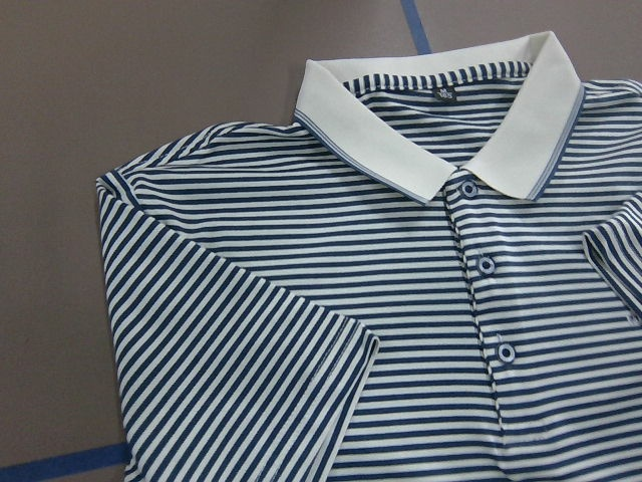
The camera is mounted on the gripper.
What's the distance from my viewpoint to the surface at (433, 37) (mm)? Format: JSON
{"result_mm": 336}

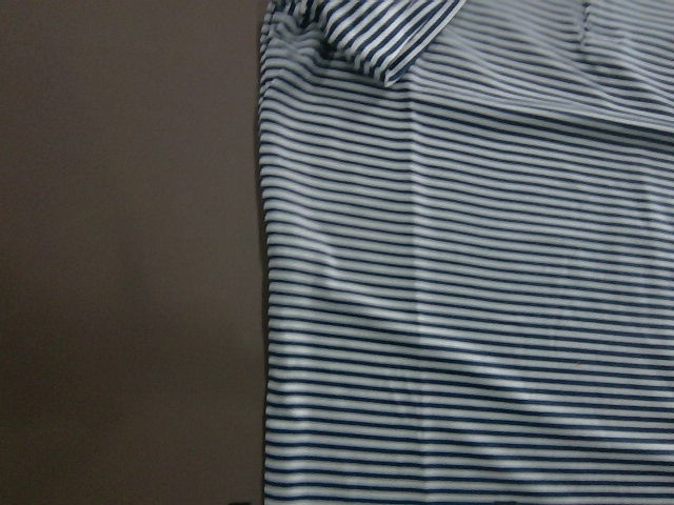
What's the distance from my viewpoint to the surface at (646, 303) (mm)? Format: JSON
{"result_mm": 348}

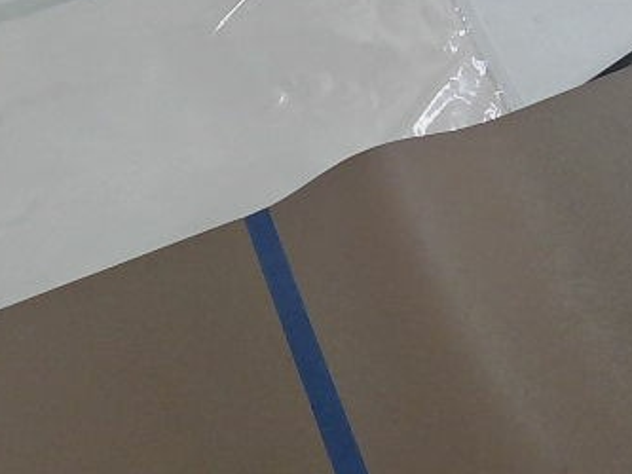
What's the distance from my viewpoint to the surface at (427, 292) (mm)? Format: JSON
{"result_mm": 310}

